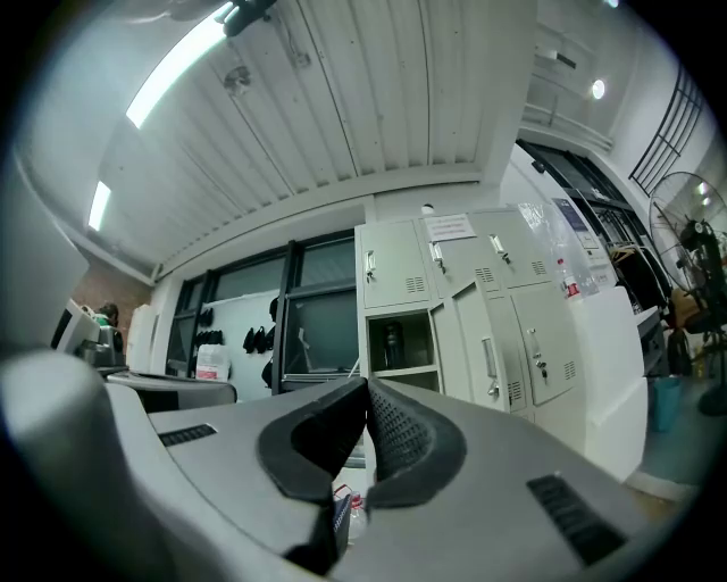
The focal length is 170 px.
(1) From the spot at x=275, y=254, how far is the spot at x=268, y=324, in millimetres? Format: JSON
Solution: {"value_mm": 1053}
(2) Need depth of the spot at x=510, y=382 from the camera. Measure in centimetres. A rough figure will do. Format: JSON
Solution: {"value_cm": 46}
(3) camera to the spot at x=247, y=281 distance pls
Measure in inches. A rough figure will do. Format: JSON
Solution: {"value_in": 89}
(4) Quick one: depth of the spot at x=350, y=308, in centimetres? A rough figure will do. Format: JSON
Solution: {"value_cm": 170}
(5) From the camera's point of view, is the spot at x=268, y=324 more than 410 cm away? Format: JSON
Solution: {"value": false}
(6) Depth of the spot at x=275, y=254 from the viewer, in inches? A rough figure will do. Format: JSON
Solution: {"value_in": 90}
